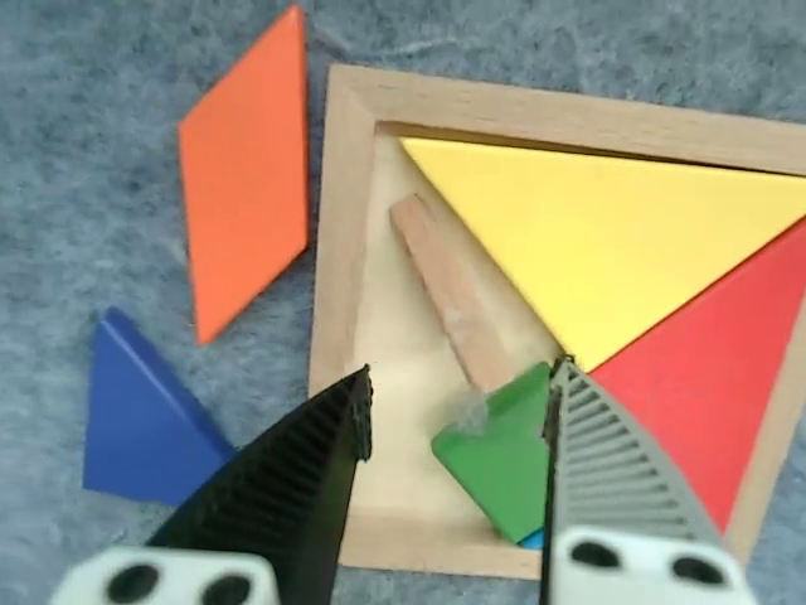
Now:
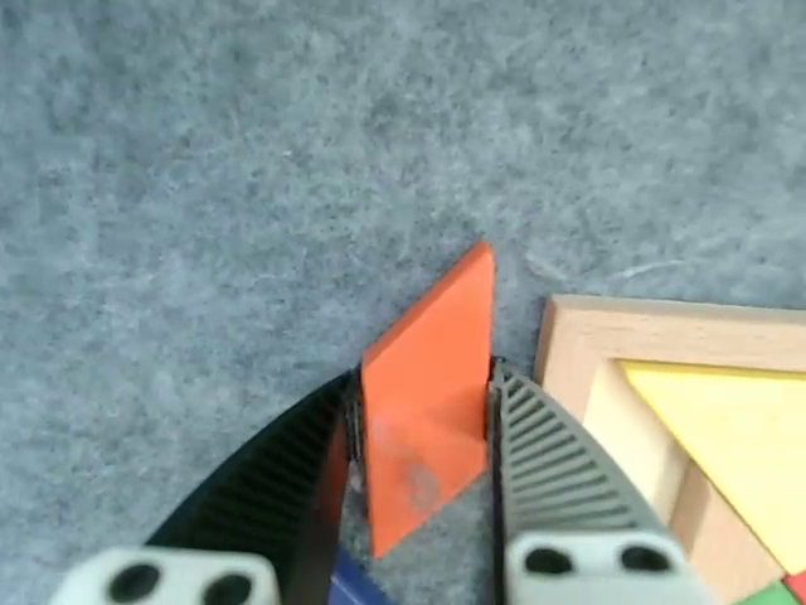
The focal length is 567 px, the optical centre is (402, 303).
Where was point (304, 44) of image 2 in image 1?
out of view
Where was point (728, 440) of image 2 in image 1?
[507, 219]
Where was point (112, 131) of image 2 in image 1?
out of view
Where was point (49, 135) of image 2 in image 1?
out of view
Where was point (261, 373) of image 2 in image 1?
[63, 145]
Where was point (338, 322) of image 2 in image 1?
[137, 90]
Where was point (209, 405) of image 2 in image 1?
[13, 179]
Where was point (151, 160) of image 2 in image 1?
out of view
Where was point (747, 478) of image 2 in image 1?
[529, 263]
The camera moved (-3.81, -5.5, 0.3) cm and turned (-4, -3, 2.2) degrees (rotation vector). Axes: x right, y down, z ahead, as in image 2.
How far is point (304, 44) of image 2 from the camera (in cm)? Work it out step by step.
Same point in image 1: out of view, so can't triangulate
Depth ≈ 9.8 cm
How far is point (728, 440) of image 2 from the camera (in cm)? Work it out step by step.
Same point in image 1: (507, 219)
Lens distortion: small
With the camera's turn undone = (507, 219) rotated by (4, 3, -2.2) degrees = (535, 172)
Parallax in y = 172 - 440 = -268 px
Pixels from centre = 172 - 303 = -131 px
Depth = (focal length × move down - pixels from centre × move ahead) / parallax = (567 × (-5.5) - (-131) × 0.3) / (-268) = (-3118.5 - (-39.3)) / (-268) = -3079.2 / (-268) = 11.5 cm
